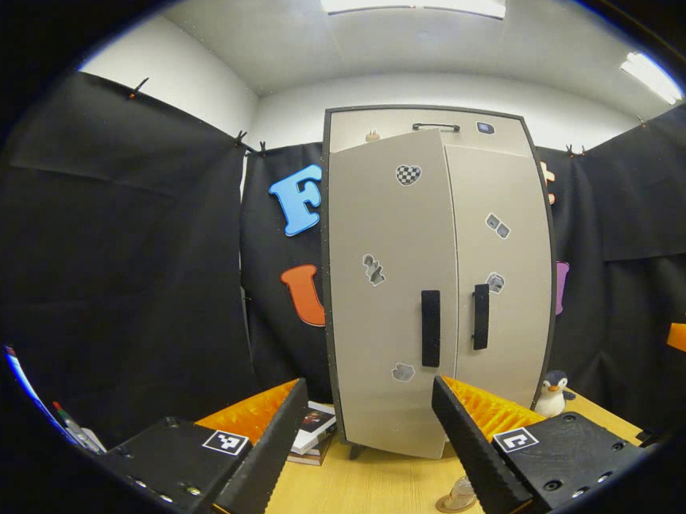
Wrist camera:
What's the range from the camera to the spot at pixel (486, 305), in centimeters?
roughly 37.7 cm

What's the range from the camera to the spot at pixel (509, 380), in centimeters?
roughly 39.2 cm

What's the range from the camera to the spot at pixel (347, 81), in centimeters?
roughly 160.1 cm

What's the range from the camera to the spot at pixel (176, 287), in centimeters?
roughly 74.7 cm

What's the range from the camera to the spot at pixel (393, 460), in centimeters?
roughly 46.5 cm

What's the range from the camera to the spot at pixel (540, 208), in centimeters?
roughly 40.0 cm

